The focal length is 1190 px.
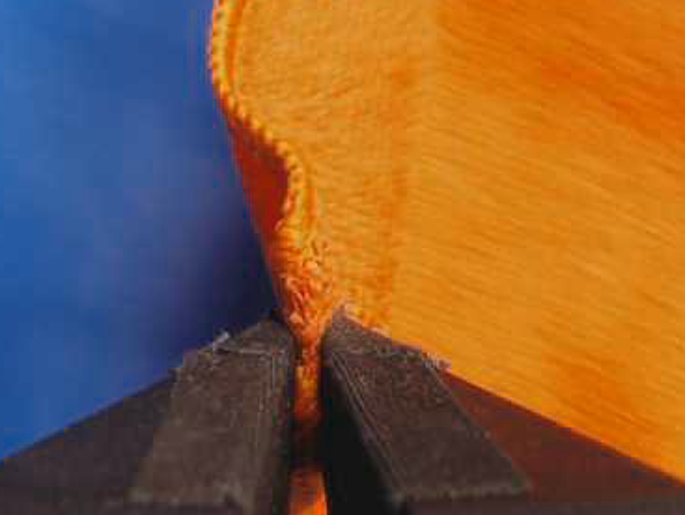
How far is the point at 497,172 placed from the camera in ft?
0.694

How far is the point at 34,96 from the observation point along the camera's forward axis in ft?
0.771

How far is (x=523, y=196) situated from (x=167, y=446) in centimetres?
12.8

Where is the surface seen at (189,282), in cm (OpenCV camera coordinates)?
(-2.8, 0.5, 21.9)

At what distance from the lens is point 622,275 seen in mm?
207

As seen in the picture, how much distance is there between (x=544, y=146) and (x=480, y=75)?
17 mm

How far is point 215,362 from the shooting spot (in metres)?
0.120

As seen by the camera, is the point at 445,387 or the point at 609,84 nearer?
the point at 445,387

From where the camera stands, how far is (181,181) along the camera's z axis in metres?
0.228

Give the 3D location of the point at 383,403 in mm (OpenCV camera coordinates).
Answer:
(4, 13, 110)

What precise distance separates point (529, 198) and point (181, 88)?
0.240ft

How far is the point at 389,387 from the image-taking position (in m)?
0.115

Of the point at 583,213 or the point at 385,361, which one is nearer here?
the point at 385,361

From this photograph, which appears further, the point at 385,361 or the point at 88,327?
the point at 88,327

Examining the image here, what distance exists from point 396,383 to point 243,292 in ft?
0.343

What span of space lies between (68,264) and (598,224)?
9.6 cm

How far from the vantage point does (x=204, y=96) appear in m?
0.236

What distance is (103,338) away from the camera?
8.45 inches

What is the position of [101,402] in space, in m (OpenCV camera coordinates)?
(-0.043, 0.026, 0.210)

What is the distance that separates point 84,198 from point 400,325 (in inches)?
2.66

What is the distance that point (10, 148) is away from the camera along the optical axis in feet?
0.754
